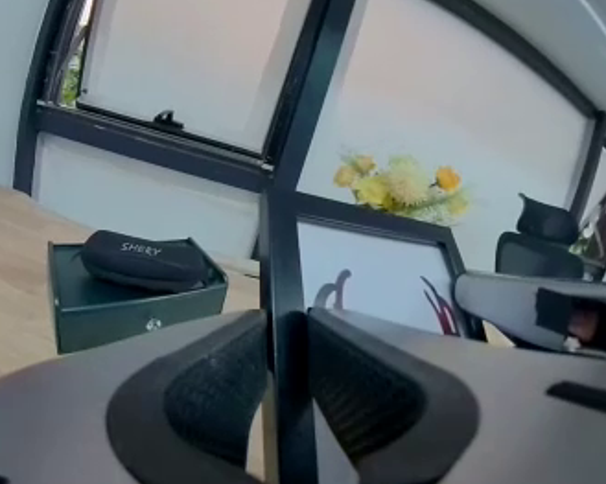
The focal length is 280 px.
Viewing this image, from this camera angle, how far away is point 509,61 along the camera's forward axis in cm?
89.2

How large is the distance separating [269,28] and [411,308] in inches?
38.55

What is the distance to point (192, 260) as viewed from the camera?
35.1 centimetres

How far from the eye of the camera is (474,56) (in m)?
0.86

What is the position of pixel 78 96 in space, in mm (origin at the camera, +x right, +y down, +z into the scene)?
(-844, -506, 756)

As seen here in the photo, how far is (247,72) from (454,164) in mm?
884

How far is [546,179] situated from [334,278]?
1.66 m

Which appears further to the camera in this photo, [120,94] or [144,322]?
[120,94]

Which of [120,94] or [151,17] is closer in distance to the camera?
[151,17]

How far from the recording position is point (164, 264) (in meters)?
0.32

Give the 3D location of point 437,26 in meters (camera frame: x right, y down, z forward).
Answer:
(0.527, -0.781, 0.792)

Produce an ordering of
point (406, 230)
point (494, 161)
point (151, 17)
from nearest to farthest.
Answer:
1. point (406, 230)
2. point (151, 17)
3. point (494, 161)

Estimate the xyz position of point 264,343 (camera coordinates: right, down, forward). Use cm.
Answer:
(-1.6, 4.3, 11.6)

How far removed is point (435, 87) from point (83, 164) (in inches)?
51.67

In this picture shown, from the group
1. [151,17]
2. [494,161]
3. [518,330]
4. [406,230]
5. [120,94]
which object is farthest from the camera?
[494,161]

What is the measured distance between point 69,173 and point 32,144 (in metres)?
0.17

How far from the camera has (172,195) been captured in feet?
2.84

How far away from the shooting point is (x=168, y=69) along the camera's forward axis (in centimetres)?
77.4

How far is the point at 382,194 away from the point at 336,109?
61.9 cm

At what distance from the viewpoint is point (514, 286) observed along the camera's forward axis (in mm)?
124

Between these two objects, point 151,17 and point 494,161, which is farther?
point 494,161

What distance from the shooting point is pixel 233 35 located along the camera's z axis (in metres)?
0.75

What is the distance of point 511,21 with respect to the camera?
74.8 centimetres
